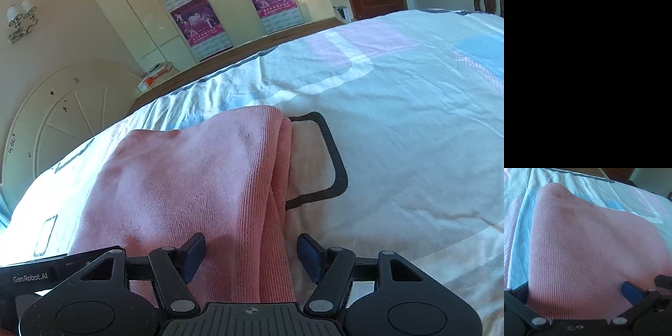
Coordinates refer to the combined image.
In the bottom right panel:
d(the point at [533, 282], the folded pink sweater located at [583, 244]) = 6.6 centimetres
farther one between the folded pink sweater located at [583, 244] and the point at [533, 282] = the folded pink sweater located at [583, 244]
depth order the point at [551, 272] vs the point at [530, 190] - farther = the point at [530, 190]
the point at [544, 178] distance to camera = 29.8 centimetres
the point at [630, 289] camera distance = 11.9 centimetres
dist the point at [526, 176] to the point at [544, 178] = 5.0 centimetres
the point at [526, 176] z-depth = 28.3 centimetres
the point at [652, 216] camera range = 37.6 centimetres
